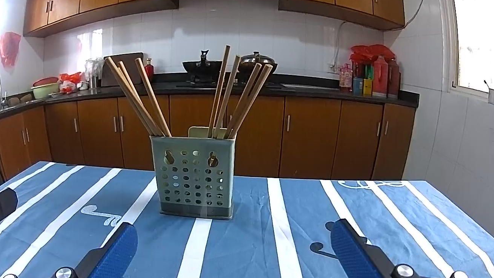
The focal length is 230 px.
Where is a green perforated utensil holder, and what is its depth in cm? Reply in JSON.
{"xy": [194, 166], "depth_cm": 36.0}
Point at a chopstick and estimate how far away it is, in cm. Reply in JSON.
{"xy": [223, 105], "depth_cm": 30.0}
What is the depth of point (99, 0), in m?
1.348
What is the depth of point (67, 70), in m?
1.867
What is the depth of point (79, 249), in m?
0.279
